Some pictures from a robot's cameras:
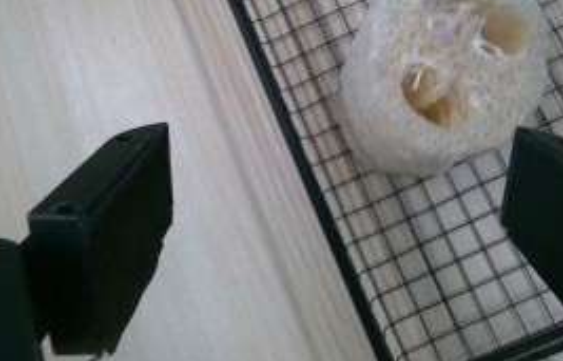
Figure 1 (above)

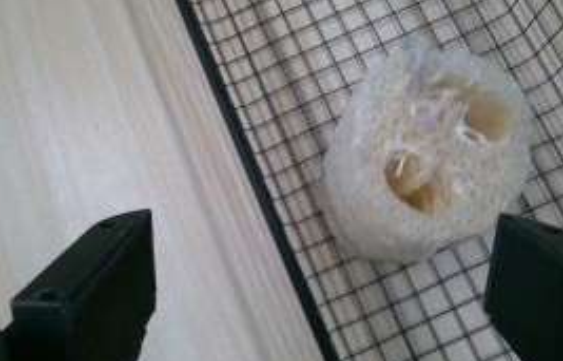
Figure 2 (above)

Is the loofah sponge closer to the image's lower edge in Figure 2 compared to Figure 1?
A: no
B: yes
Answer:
B
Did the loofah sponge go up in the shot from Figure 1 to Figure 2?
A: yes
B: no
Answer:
B
